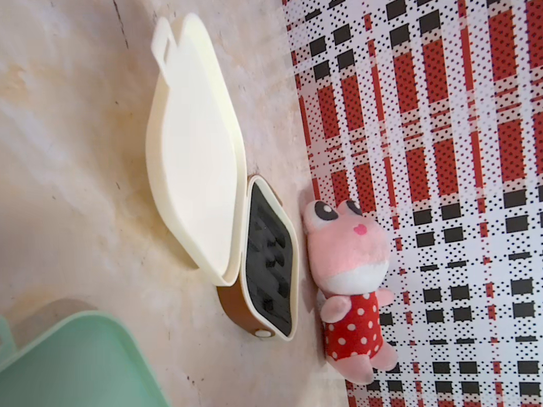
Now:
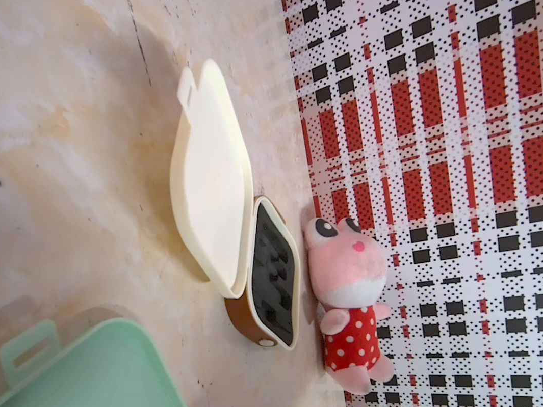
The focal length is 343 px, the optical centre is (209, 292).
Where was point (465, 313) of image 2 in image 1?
[471, 298]
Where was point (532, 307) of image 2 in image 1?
[540, 291]
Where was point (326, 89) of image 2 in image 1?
[324, 64]
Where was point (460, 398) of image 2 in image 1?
[465, 385]
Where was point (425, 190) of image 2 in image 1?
[430, 170]
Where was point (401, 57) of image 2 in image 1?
[404, 27]
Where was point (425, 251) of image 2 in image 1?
[429, 234]
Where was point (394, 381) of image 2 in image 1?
[397, 369]
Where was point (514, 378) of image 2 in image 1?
[520, 364]
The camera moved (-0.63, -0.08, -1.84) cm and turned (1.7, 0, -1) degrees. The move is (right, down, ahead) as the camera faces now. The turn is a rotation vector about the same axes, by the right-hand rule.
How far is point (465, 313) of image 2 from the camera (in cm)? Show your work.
Same point in image 1: (471, 298)
Lens distortion: small
With the camera's turn undone = (471, 298) rotated by (-1.7, 0, 1) degrees = (471, 313)
Disparity in x = 471 - 465 = 6 px, too small to triangulate
Depth: about 50.2 cm
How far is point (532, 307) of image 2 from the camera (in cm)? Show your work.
Same point in image 1: (540, 291)
Lens distortion: small
With the camera's turn undone = (540, 291) rotated by (-1.7, 0, 1) degrees = (540, 307)
Disparity in x = 540 - 532 = 8 px, too small to triangulate
Depth: about 46.3 cm
